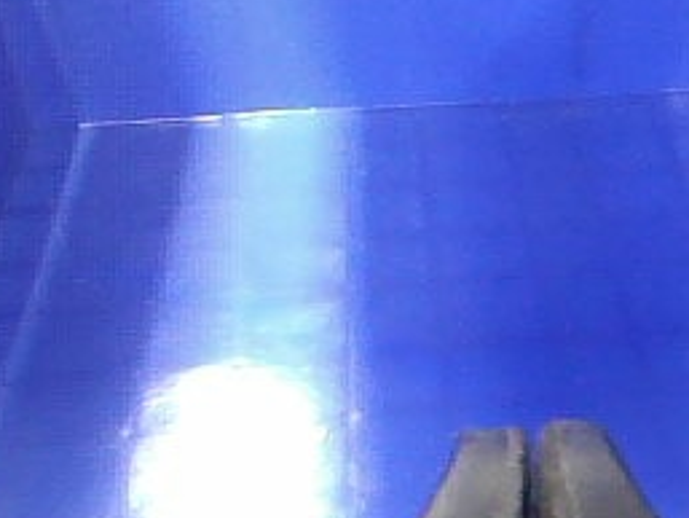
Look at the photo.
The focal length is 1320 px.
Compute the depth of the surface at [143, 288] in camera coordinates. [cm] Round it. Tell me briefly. The camera is 47 cm from the surface at [143, 288].
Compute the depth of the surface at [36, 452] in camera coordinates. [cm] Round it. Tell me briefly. The camera is 41 cm from the surface at [36, 452].
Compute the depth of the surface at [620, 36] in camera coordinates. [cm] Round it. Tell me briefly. The camera is 53 cm from the surface at [620, 36].
